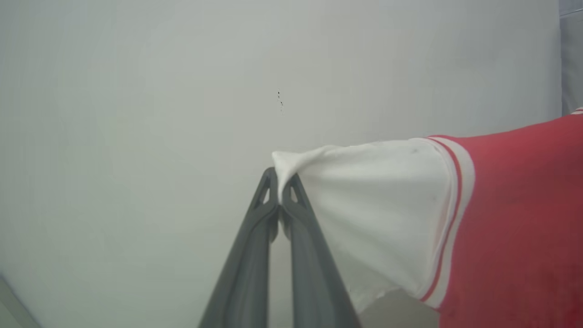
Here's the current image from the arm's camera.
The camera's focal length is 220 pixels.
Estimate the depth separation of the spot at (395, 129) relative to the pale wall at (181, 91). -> 14.2 cm.
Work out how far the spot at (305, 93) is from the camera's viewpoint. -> 58.3 cm.
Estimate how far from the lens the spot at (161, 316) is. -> 57.4 cm.
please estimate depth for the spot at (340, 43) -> 56.1 cm.
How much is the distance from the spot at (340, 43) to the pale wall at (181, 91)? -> 40.4 cm.
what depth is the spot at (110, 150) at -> 49.4 cm.
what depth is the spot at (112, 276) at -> 53.2 cm.
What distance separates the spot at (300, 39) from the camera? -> 54.8 cm.
